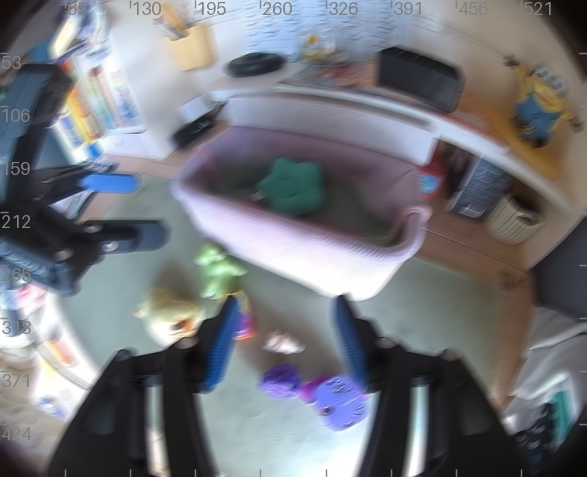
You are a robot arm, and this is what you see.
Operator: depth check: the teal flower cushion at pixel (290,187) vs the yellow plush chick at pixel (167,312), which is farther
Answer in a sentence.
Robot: It would be the teal flower cushion.
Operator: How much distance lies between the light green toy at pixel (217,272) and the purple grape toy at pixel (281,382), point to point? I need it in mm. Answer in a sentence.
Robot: My estimate is 121 mm.
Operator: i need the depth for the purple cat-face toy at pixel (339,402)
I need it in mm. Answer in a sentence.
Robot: I'd estimate 149 mm.
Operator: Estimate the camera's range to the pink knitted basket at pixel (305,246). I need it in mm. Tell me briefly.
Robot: 166 mm or so.
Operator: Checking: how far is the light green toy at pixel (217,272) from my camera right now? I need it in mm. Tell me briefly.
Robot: Depth: 214 mm.
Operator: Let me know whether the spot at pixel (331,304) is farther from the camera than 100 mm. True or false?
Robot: True
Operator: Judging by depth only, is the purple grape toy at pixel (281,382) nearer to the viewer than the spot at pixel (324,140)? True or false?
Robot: True
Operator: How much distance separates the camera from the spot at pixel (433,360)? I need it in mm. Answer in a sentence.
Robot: It's about 62 mm away.
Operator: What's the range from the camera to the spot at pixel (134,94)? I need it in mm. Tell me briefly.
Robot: Around 266 mm.
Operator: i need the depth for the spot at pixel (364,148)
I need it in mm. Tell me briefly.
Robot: Estimated at 215 mm.
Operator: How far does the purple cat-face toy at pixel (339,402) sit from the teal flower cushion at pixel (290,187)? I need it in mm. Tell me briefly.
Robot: 216 mm or so.
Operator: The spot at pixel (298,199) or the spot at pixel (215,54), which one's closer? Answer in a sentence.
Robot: The nearer one is the spot at pixel (298,199).
